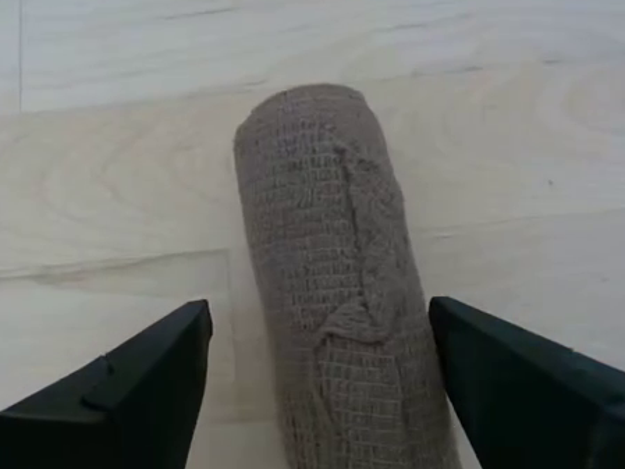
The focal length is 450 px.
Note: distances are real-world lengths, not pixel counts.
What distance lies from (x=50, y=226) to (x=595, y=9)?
7.16 inches

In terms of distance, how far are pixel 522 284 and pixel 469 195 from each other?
29 mm

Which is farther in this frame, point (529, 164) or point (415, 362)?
point (529, 164)

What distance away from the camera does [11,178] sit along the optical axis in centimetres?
12.6

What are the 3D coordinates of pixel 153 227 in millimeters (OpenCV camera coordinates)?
(-46, -2, 127)

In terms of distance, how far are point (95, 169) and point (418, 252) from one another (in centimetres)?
9.7

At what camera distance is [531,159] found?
0.14 metres

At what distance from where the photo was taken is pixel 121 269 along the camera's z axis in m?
0.12

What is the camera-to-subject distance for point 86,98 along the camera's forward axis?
0.433 feet

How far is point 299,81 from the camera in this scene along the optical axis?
13.8 cm

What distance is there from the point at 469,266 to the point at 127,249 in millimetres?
98

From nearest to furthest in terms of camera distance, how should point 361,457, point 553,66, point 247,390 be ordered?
point 361,457
point 247,390
point 553,66

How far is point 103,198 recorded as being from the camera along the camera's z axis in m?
0.13

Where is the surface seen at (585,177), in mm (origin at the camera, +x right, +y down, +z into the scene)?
(81, -17, 139)

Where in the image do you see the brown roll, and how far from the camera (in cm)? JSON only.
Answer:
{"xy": [344, 280], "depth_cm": 9.6}

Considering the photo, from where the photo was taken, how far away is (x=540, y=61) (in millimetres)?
145

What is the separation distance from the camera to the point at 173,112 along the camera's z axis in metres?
0.13
